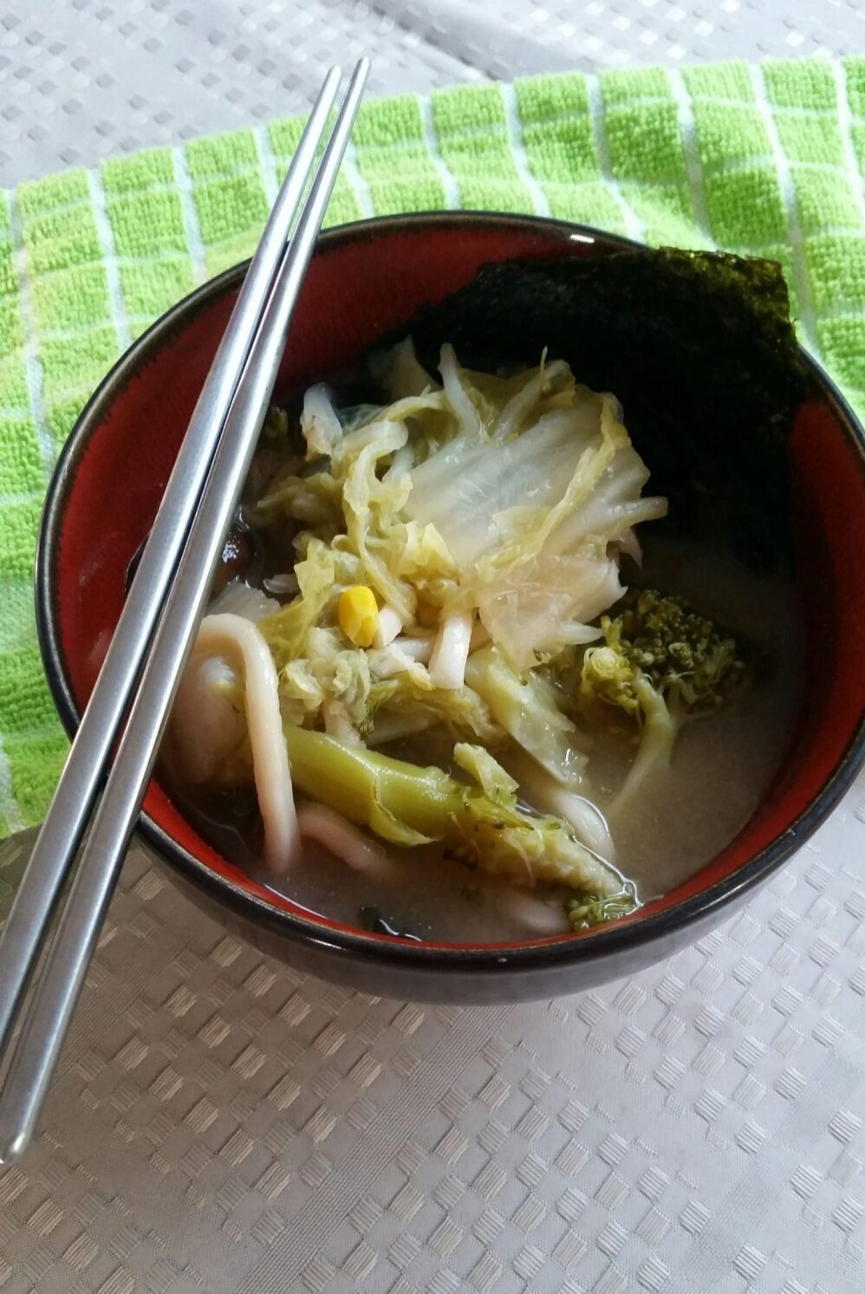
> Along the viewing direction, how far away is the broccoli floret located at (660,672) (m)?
0.272
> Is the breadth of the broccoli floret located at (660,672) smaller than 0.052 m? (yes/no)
Yes
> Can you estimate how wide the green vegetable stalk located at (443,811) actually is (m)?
0.015
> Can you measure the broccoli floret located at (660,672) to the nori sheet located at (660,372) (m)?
0.054
